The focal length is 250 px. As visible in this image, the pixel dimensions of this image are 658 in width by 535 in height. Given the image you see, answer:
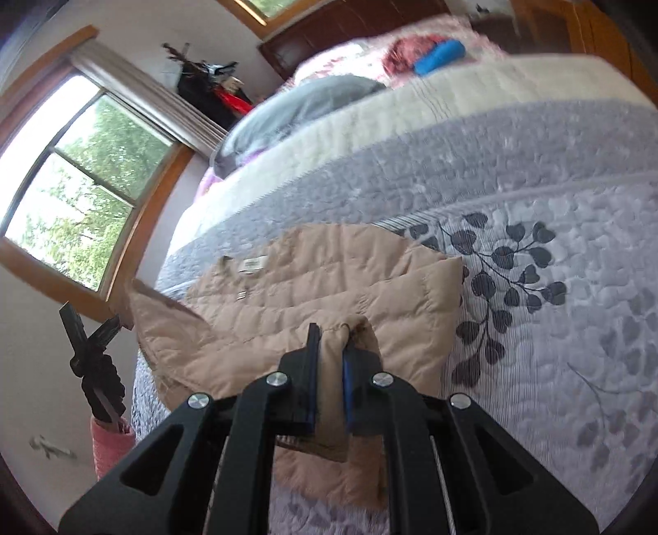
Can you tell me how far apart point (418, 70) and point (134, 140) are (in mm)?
2008

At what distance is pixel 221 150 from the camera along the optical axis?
3.039 ft

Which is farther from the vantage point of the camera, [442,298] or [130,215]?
[130,215]

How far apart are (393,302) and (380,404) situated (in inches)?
5.54

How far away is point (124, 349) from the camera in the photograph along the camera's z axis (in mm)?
1085

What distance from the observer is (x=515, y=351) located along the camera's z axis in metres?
0.147

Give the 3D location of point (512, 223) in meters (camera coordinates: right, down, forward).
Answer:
(0.163, -0.043, 0.183)

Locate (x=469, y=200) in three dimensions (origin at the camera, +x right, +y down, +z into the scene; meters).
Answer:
(0.138, -0.070, 0.217)

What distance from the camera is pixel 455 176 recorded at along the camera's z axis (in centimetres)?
23.5

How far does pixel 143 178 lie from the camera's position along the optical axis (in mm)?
1405

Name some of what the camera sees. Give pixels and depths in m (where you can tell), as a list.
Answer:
- jacket [329, 288]: 0.258 m
- pink sleeve [110, 444]

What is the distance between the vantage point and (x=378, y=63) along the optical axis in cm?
112.3

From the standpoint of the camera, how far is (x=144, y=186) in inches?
55.53

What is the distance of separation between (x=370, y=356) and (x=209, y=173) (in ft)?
4.113

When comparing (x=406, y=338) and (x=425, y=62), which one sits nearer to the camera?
(x=406, y=338)

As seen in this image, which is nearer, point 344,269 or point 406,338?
point 406,338

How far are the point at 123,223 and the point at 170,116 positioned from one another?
855 mm

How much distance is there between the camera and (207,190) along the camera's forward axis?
99.5cm
